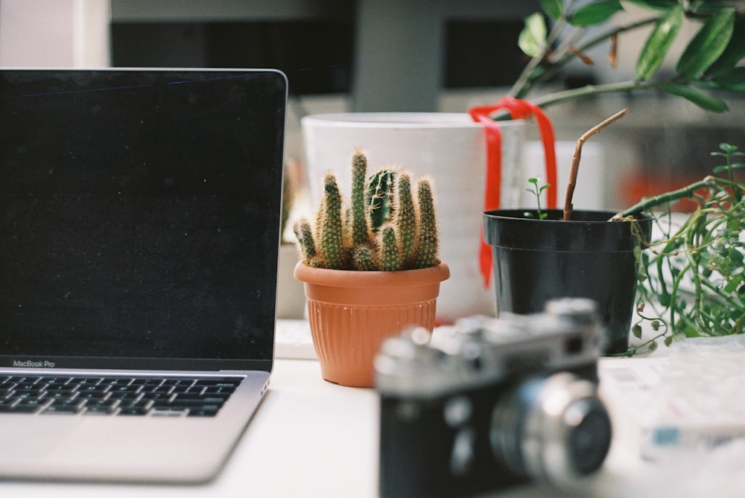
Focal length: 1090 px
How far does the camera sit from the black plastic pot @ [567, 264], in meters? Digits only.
0.718
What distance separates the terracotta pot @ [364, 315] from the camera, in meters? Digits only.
0.692
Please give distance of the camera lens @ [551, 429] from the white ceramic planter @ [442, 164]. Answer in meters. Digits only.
0.314
